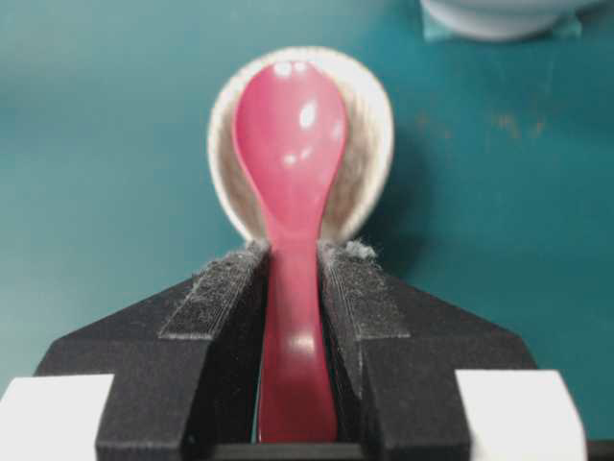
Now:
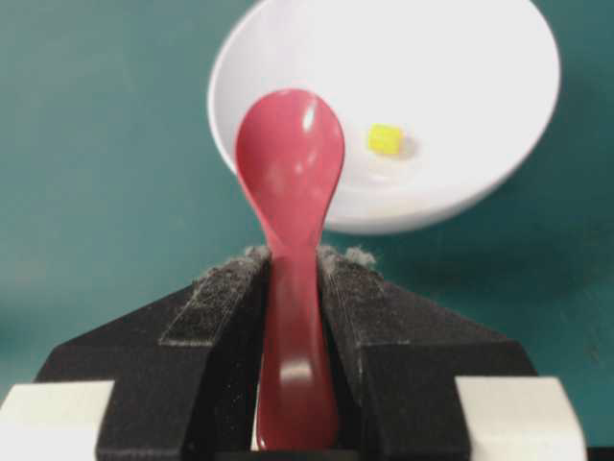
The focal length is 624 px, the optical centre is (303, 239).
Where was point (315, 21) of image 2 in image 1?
out of view
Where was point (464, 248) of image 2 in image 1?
[580, 80]
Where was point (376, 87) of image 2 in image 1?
out of view
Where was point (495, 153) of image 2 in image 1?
out of view
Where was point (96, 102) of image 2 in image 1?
out of view
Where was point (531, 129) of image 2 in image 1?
out of view
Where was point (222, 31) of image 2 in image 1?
out of view
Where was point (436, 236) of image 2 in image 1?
[547, 66]
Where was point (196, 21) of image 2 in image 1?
out of view
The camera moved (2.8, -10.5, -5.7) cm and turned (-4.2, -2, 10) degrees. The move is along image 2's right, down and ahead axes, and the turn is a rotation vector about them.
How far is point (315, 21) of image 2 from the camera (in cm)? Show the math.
Match in image 1: out of view, so can't triangulate
Depth by eye ≈ 32.5 cm
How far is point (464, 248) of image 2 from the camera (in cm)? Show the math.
Match in image 1: (580, 80)
Lens distortion: small
Corrected for the turn = (580, 80) rotated by (4.2, 2, -10) degrees = (576, -22)
Parallax in y = -22 - 248 = -270 px
Pixels from centre = -22 - 239 = -261 px
Depth = (focal length · move down - pixels from centre · move ahead) / parallax = (624 · (-10.5) - (-261) · (-5.7)) / (-270) = (-6552 - 1487.7) / (-270) = -8039.7 / (-270) = 29.8 cm
